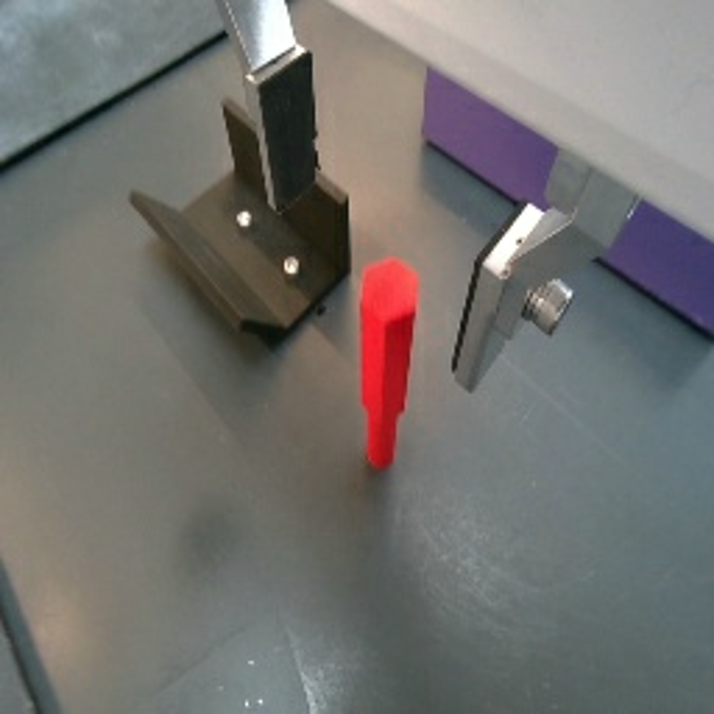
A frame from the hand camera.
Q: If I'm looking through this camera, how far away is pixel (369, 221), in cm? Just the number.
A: 31.7
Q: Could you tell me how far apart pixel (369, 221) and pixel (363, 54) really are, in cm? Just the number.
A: 17.8
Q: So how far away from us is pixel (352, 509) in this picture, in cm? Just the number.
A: 22.4
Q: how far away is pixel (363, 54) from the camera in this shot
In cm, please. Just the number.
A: 41.9
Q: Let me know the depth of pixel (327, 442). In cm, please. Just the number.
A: 24.2
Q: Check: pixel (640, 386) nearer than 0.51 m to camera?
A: yes
